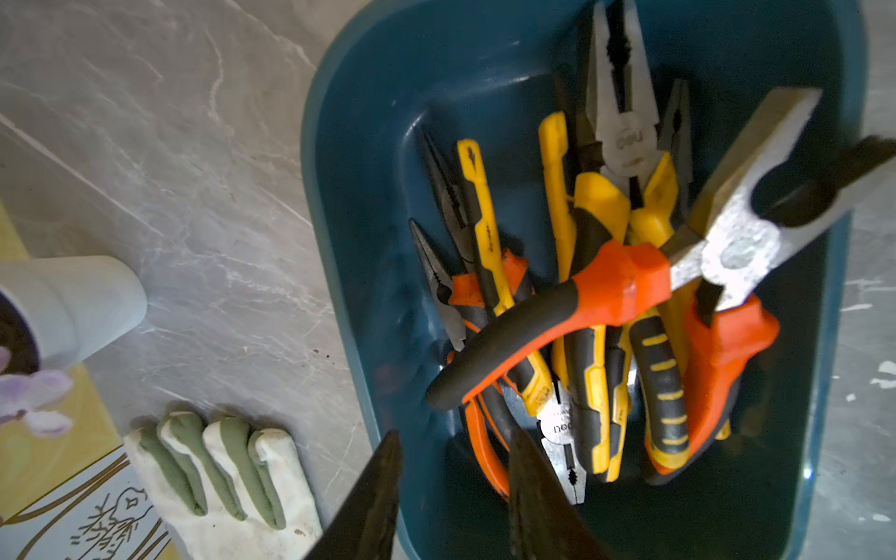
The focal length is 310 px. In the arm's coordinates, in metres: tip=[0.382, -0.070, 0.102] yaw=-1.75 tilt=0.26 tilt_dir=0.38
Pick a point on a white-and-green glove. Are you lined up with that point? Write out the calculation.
White-and-green glove: pixel (228, 491)
Spot straight below the gripper: (460, 395)
Error right in the picture ≈ -0.186 m
Error up in the picture ≈ -0.138 m
Picture right, in the arm's axes = (cos(yaw), sin(yaw)) = (cos(-1.75), sin(-1.75)) = (-0.178, -0.984)
Picture up, in the arm's axes = (-sin(yaw), cos(yaw)) = (0.984, -0.178)
Move = error right × picture right + error up × picture up = -0.186 × (-0.178, -0.984) + (-0.138) × (0.984, -0.178) = (-0.103, 0.208) m
Target = tip + move = (0.382, -0.070) + (-0.103, 0.208) = (0.279, 0.138) m
Distance to move = √((-0.103)² + 0.208²) = 0.232 m
Lined up (within 0.02 m)? 0.232 ≥ 0.02, so no
